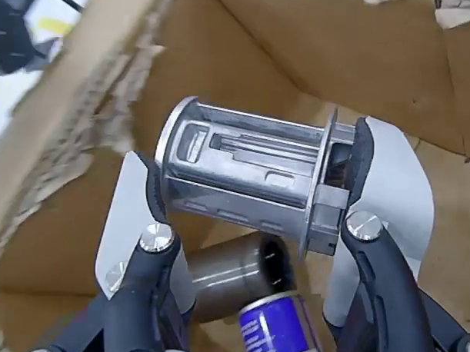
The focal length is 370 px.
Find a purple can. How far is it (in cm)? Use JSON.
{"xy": [276, 332], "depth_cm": 21.5}
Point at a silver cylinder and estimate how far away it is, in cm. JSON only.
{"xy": [235, 273], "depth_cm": 23.9}
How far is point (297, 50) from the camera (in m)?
0.237
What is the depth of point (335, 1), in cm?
16.5
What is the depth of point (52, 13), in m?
2.341
